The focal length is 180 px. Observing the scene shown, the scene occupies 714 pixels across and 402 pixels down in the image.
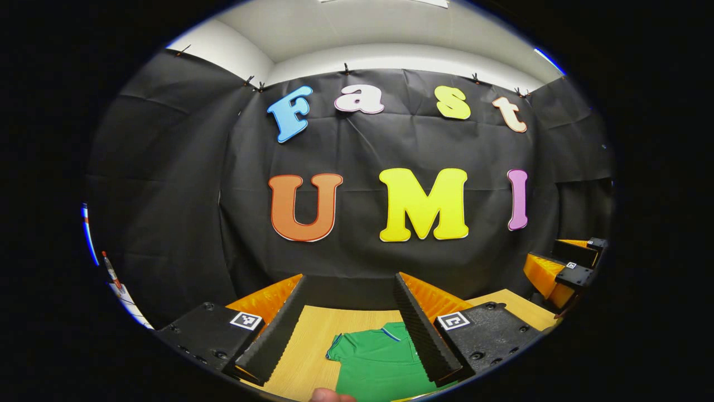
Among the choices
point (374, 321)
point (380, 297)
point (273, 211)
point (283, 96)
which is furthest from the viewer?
point (283, 96)

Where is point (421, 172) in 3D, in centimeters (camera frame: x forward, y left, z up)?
(62.4, -24.6, 13.2)

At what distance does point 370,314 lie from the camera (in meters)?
0.561

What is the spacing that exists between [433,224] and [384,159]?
1.080 feet

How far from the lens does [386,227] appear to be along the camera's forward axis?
0.620m

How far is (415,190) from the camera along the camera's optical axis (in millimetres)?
620

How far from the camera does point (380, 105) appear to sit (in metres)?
0.679

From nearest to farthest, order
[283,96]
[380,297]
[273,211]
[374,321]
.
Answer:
[374,321] → [380,297] → [273,211] → [283,96]

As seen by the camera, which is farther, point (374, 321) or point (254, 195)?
point (254, 195)

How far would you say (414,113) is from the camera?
660 mm

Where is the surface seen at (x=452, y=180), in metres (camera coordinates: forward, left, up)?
(0.598, -0.367, 0.098)

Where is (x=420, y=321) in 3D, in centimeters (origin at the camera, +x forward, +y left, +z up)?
(7.2, -3.6, -7.4)

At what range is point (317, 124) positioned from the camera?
2.324ft

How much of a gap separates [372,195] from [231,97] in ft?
3.208

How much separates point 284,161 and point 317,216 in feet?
1.014

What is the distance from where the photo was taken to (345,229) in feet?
2.109

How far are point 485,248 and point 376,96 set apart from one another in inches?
34.38

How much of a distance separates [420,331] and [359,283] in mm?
603

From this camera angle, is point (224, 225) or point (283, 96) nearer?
point (224, 225)

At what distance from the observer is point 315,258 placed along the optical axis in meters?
0.636

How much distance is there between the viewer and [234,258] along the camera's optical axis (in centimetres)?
63.2

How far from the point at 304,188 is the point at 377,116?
1.497 ft
